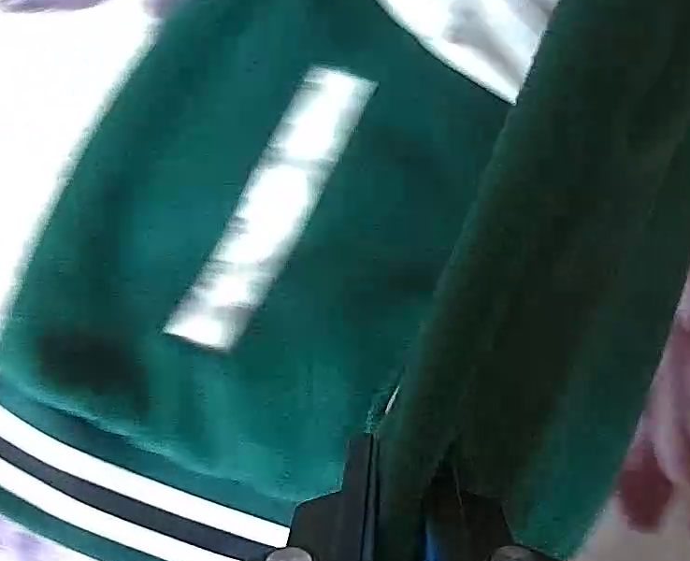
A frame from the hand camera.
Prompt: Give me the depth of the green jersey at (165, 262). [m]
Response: about 0.251 m

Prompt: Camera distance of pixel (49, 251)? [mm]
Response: about 244 mm

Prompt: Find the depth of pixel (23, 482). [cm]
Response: about 22.8 cm

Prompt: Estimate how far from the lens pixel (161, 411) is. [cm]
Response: about 23.6 cm

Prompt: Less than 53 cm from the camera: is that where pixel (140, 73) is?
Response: yes

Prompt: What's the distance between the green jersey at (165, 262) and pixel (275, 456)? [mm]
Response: about 99 mm

